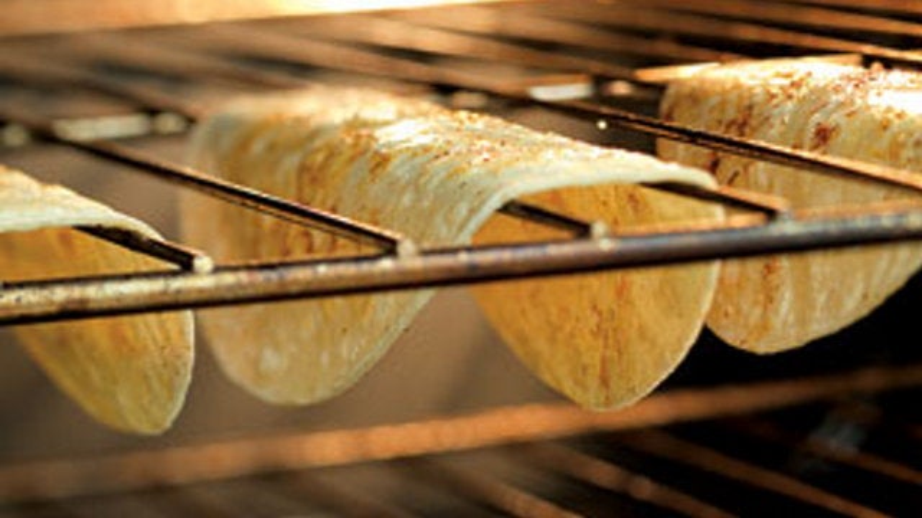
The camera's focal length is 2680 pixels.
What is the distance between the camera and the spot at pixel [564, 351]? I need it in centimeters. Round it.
Roughly 62cm from the viewpoint.
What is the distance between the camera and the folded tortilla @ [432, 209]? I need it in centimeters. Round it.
Roughly 57cm from the viewpoint.
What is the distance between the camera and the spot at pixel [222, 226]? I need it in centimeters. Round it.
Roughly 66cm from the viewpoint.
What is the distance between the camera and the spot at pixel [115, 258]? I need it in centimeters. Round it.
Roughly 59cm from the viewpoint.
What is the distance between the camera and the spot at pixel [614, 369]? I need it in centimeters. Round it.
Roughly 60cm from the viewpoint.
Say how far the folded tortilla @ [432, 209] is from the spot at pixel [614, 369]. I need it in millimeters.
Around 62mm.
